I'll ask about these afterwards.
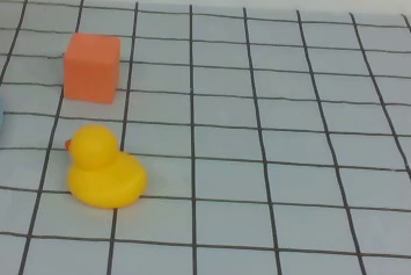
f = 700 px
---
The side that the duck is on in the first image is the left.
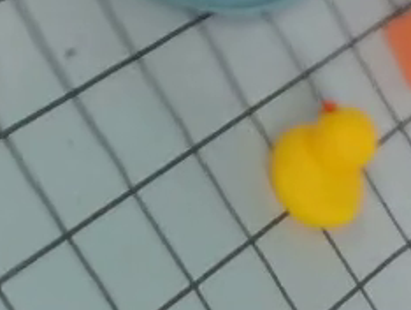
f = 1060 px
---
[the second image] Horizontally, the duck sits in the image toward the right.
